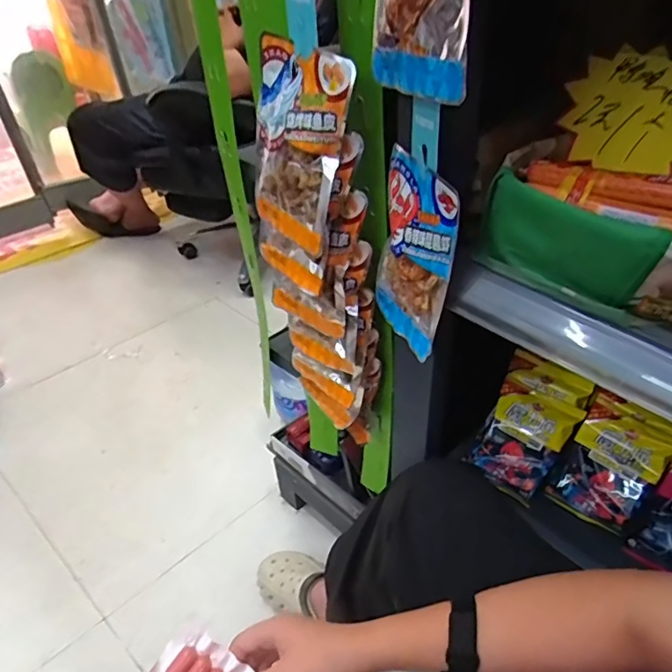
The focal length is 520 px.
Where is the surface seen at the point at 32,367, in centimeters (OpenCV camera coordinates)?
(-90.0, 10.6, 164.0)

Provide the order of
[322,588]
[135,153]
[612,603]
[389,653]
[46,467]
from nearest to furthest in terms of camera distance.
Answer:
[612,603] → [389,653] → [322,588] → [46,467] → [135,153]

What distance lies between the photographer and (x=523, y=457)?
2.046ft

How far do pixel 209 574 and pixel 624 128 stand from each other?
3.349ft

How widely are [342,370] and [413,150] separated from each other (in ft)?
0.925

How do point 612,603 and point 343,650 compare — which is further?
point 343,650

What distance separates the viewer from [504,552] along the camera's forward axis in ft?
1.578

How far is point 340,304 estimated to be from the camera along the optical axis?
0.582m

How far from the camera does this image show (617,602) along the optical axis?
0.355m

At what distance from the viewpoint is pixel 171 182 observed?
1.883 meters

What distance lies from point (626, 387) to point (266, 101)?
0.411 metres

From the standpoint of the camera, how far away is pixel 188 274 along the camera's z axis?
1.995 meters

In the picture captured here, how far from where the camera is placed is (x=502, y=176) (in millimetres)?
420

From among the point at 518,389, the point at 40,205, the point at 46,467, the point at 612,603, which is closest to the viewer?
the point at 612,603

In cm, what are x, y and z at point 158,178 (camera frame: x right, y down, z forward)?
(-57.5, -50.3, 186.9)

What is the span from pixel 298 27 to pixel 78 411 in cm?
126.2

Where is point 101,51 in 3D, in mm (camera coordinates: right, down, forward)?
(-991, -1193, 2537)

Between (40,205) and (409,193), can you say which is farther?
(40,205)

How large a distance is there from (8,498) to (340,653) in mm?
1117

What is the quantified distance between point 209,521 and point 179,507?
82mm

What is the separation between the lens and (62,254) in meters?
2.247

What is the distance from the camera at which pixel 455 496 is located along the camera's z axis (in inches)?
20.63

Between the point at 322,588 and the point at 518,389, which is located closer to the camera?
the point at 518,389
